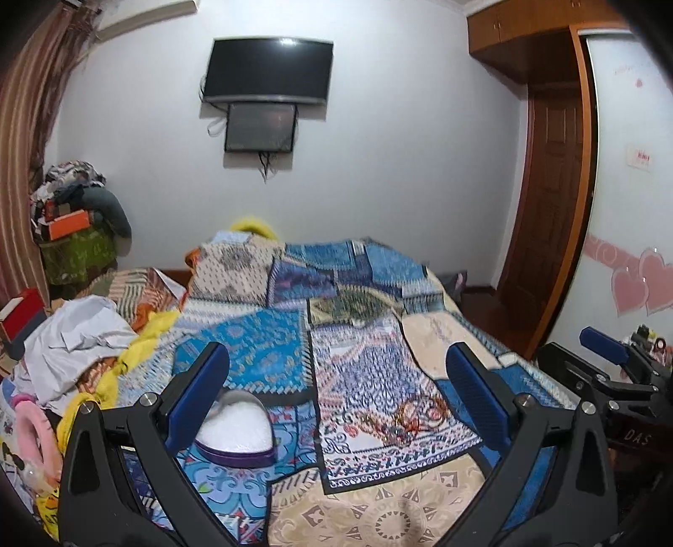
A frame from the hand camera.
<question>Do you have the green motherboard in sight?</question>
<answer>No.</answer>
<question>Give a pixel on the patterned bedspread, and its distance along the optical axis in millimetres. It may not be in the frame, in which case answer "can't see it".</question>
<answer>362,379, 313 millimeters</answer>
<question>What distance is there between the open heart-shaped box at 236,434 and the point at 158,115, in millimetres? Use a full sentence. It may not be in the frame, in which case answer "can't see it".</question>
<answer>A string stretched from the open heart-shaped box at 236,434 to the point at 158,115 would measure 1722 millimeters.</answer>
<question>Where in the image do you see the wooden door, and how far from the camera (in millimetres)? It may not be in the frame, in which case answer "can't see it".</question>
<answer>547,189, 1392 millimeters</answer>
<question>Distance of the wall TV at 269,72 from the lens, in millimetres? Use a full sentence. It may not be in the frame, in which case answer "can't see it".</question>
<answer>The camera is separated from the wall TV at 269,72 by 1101 millimeters.</answer>
